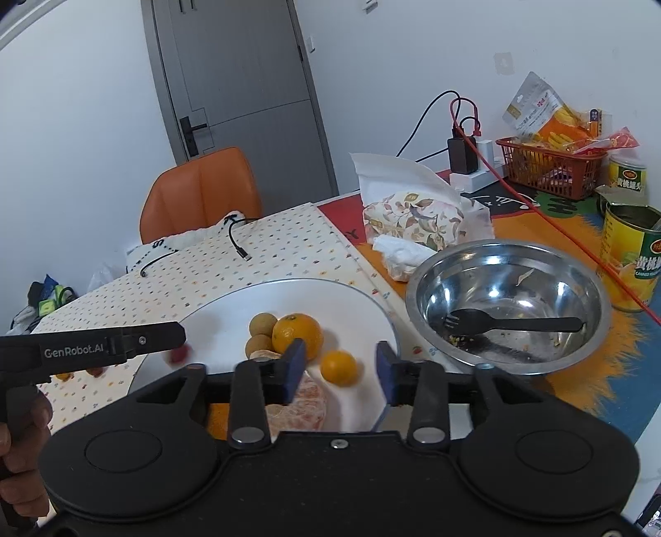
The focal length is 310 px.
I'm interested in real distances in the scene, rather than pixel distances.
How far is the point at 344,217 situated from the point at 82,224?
176.7cm

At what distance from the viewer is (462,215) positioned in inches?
11.30

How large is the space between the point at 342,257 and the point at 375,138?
1006 millimetres

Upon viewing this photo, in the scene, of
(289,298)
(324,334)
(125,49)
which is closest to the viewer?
(324,334)

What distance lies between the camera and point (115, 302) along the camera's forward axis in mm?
426

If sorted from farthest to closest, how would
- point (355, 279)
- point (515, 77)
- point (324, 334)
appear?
point (515, 77)
point (355, 279)
point (324, 334)

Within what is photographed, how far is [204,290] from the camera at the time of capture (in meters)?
0.386

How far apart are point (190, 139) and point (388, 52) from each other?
115.7 cm

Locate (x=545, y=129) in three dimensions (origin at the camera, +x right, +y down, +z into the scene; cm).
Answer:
(38.7, -26.9, 44.1)

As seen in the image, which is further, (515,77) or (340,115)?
(340,115)

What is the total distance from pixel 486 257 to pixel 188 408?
0.761ft

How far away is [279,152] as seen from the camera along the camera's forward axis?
66.07 inches

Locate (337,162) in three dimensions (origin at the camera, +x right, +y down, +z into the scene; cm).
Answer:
(-1.7, -64.6, 172.9)

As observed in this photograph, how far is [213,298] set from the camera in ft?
1.190

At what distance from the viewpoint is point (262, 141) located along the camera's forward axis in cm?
161.3

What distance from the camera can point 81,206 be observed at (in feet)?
4.288

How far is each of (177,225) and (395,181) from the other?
0.865 m

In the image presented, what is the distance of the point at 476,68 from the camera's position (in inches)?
22.91

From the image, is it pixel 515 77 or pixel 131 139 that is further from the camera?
pixel 131 139

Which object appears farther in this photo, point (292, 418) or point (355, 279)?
point (355, 279)

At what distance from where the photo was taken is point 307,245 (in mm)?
433

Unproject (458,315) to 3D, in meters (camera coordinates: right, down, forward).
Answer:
(0.091, 0.033, 0.224)

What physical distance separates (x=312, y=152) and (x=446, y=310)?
1718mm
